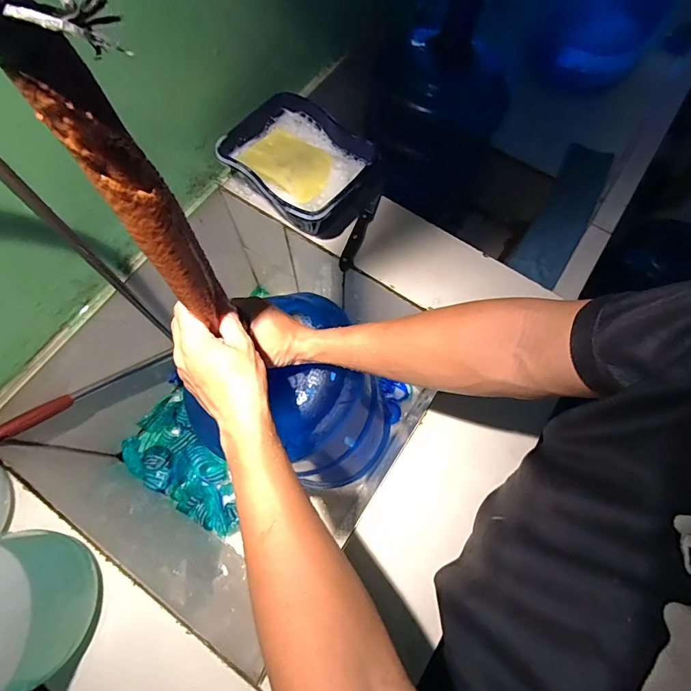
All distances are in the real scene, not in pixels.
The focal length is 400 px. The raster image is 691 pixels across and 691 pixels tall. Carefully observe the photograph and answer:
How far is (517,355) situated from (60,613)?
500 millimetres

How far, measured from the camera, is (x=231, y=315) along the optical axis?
387mm

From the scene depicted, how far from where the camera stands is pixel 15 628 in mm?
328

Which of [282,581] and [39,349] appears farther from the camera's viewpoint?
[39,349]

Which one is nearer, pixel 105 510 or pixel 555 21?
pixel 105 510

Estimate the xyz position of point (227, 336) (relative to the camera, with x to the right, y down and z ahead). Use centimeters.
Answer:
(-11.0, -0.8, 37.1)

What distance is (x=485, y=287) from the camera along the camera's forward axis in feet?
1.958

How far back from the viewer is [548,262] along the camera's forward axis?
0.794 metres

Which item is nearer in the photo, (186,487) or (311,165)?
(311,165)

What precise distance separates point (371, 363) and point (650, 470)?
0.239 metres

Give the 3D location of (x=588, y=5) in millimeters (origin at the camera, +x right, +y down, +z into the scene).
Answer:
(525, -735, 862)

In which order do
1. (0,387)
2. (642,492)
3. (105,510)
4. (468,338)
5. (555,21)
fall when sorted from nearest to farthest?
(642,492) → (468,338) → (0,387) → (105,510) → (555,21)

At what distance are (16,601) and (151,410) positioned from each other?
547 millimetres

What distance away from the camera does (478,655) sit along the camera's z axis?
28.0 centimetres

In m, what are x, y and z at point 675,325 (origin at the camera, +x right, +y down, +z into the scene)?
(0.196, -0.012, 0.237)

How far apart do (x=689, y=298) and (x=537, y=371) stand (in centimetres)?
10.3

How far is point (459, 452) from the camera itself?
0.513 metres

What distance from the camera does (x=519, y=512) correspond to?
0.343m

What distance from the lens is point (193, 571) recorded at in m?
0.773

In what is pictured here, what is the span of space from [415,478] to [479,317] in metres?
0.255

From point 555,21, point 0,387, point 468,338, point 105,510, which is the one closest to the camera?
point 468,338

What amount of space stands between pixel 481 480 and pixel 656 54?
1277 mm

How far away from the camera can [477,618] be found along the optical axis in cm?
29.1
